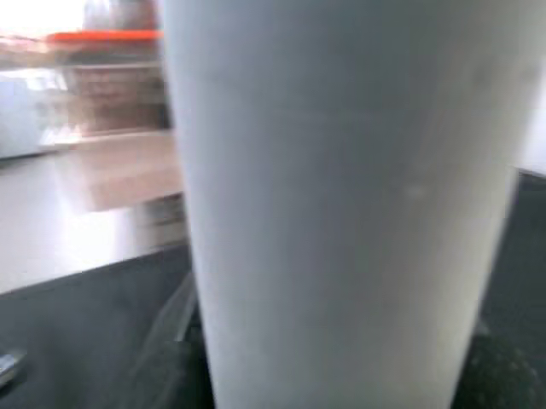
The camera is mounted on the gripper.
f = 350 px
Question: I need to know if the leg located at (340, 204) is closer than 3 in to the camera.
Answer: Yep.

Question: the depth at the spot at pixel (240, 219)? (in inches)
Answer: 1.9 in.

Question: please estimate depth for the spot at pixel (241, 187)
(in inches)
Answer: 1.8 in.

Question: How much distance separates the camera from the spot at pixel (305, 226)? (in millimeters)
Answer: 45 mm.

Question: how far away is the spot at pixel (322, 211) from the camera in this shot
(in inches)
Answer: 1.7 in.

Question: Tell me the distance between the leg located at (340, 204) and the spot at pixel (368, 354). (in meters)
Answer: 0.026 m.

